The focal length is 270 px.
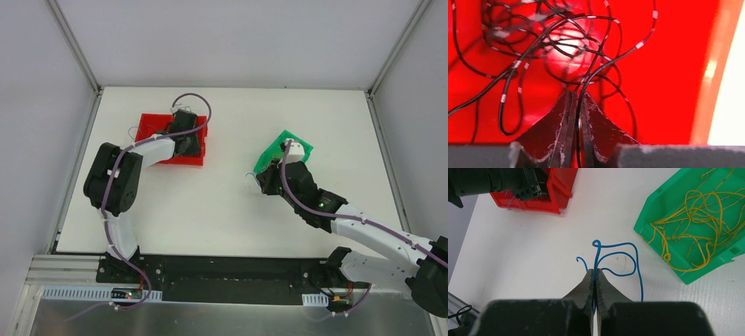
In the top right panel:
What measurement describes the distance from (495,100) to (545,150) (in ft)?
0.359

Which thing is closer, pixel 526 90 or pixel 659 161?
pixel 659 161

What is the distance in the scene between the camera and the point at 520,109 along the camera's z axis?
0.171 meters

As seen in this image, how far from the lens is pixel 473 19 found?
0.513ft

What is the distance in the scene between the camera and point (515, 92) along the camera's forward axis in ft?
0.551

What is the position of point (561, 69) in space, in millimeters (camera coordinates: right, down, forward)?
(-22, -9, 168)

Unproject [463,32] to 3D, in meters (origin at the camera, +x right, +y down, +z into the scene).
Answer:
(-0.080, -0.031, 0.157)

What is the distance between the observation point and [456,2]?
6.01 inches

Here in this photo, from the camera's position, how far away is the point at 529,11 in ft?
0.521

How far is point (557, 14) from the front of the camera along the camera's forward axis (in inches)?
6.32

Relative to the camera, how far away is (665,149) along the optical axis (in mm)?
34

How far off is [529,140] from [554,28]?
9.7 centimetres

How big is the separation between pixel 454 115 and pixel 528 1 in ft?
0.275

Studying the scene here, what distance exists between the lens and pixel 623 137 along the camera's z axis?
0.277ft

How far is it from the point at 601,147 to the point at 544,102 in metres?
0.103

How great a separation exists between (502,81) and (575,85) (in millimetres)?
46

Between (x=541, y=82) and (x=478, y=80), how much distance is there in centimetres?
3.9

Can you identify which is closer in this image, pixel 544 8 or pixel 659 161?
pixel 659 161

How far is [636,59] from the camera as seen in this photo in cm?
17.3

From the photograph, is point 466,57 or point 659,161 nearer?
point 659,161

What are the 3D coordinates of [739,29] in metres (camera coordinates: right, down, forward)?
(0.096, -0.037, 0.184)
